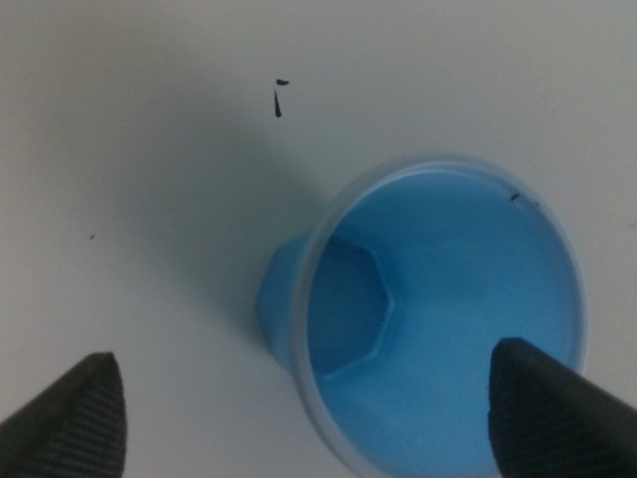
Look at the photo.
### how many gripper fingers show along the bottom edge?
Two gripper fingers are visible.

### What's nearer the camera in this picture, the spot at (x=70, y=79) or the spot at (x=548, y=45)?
the spot at (x=70, y=79)

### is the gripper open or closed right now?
open

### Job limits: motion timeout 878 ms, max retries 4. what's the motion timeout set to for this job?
878 ms

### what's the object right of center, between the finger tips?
a blue plastic cup

